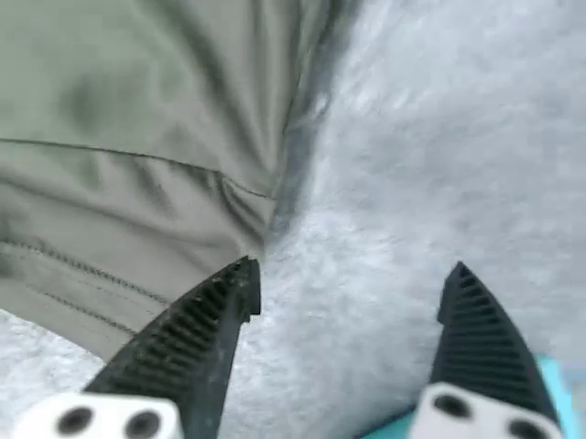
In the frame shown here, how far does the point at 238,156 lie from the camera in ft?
0.520

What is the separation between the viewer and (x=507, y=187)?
16.6 centimetres

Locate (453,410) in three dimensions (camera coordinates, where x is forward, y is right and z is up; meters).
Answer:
(0.075, 0.030, -0.035)

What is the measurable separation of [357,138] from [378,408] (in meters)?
0.138

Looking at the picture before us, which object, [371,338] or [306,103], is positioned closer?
[306,103]

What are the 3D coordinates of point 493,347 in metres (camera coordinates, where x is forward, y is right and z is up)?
(0.091, 0.045, -0.029)

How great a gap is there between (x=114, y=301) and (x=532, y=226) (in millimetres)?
181

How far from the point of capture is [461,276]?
4.65 inches

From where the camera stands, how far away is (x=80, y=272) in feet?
0.583

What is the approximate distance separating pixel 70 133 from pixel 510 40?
16.1 centimetres

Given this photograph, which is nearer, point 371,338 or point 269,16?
point 269,16

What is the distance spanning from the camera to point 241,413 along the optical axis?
0.208 metres

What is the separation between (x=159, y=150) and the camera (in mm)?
157

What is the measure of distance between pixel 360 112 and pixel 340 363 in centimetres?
11.8

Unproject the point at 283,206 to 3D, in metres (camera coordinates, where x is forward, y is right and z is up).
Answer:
(0.170, -0.002, 0.003)

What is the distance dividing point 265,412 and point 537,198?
0.522 feet

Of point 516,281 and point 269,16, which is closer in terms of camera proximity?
point 269,16

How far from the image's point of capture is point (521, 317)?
19.2 cm

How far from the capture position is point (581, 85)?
150mm

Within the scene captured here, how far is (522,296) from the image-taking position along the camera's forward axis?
0.616 ft

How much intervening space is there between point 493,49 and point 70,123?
0.154 meters
